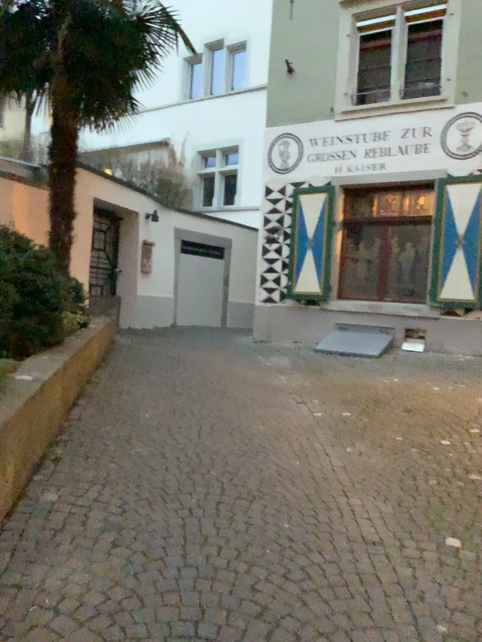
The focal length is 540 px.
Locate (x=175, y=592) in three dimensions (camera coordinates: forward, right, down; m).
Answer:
(2.02, -0.24, 1.05)

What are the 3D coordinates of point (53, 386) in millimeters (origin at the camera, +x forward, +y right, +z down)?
(3219, -1125, 434)

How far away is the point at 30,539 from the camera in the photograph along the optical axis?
225 centimetres

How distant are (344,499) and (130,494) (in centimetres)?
119

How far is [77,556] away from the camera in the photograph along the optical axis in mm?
2160

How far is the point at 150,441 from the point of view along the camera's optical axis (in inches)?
142

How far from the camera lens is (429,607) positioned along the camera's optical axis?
6.86 feet

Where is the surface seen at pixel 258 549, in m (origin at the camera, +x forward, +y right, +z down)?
(2.38, 0.08, 1.05)

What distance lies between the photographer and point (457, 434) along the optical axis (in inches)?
166

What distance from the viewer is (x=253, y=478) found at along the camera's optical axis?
3.17m

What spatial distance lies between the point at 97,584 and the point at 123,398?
2.63 meters

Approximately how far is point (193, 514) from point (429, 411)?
9.67 feet

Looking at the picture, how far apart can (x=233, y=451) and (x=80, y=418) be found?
1151mm

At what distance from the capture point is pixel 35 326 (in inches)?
156

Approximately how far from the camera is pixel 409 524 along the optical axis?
2758mm

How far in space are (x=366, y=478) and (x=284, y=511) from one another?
796 millimetres

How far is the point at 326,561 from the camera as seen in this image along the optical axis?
2344mm
